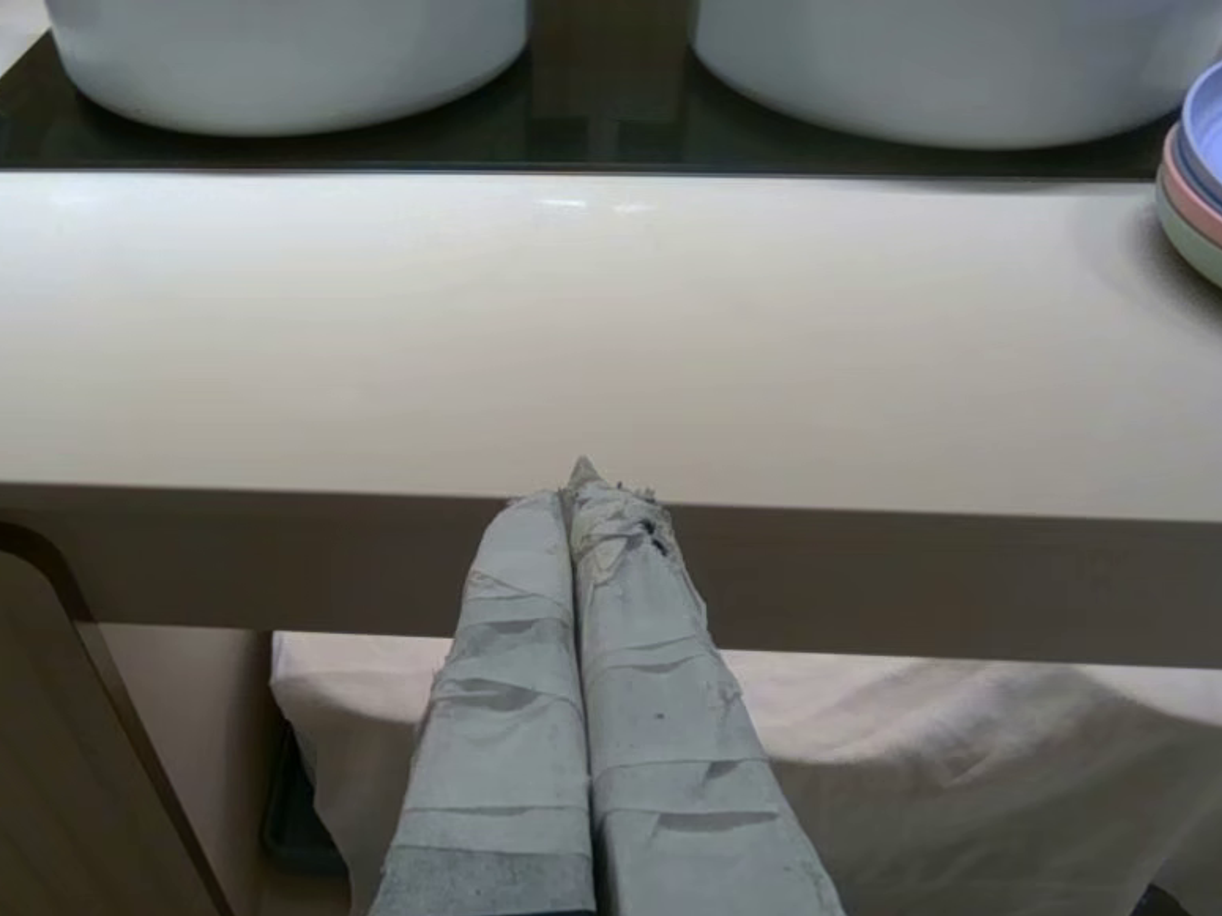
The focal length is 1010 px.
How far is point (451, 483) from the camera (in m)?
0.39
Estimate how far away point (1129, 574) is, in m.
0.39
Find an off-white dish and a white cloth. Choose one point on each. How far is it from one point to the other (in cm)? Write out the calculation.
Off-white dish: at (253, 68), depth ≈ 56.6 cm
White cloth: at (1017, 790), depth ≈ 67.3 cm
Offset across the image ≈ 65.2 cm
Depth offset = 67.3 - 56.6 = 10.7 cm
Distance = sqrt(offset across the image^2 + depth offset^2) = sqrt(65.2^2 + 10.7^2) = 66.1 cm
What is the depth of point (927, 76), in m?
0.54
